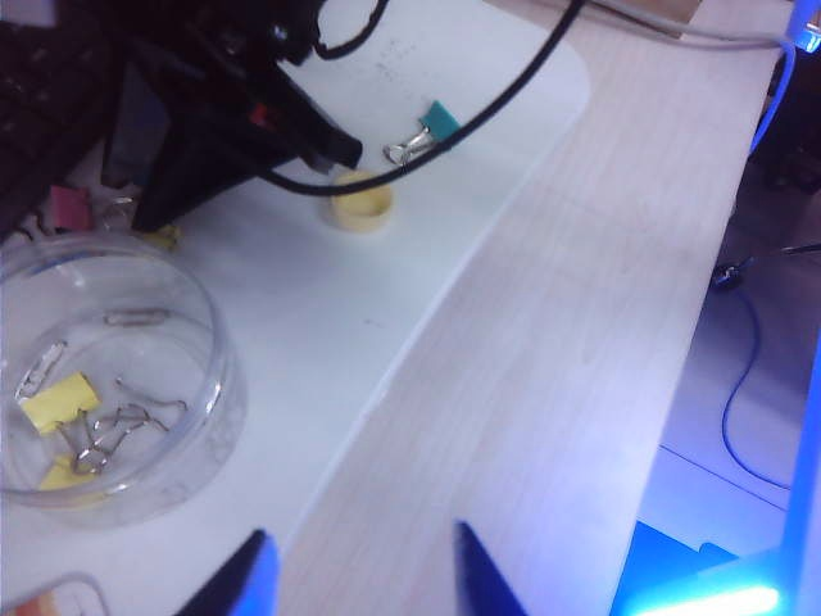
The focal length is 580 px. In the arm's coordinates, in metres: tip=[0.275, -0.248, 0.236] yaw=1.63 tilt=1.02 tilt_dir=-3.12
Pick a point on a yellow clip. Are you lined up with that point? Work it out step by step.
Yellow clip: pixel (58, 404)
Spot straight below the gripper: (367, 607)
Error right in the image: about -0.137 m
Error up in the image: about 0.072 m
Image right, in the arm's axes = (cos(yaw), sin(yaw)) = (cos(1.63), sin(1.63)) = (-0.059, 0.998)
Image up, in the arm's axes = (-sin(yaw), cos(yaw)) = (-0.998, -0.059)
Move = error right * image right + error up * image up = -0.137 * (-0.059, 0.998) + 0.072 * (-0.998, -0.059) = (-0.064, -0.141) m
Target = tip + move = (0.275, -0.248) + (-0.064, -0.141) = (0.211, -0.389) m
Length of the move = sqrt((-0.064)^2 + (-0.141)^2) = 0.155 m
Lined up (within 0.02 m)? 0.155 >= 0.02, so no
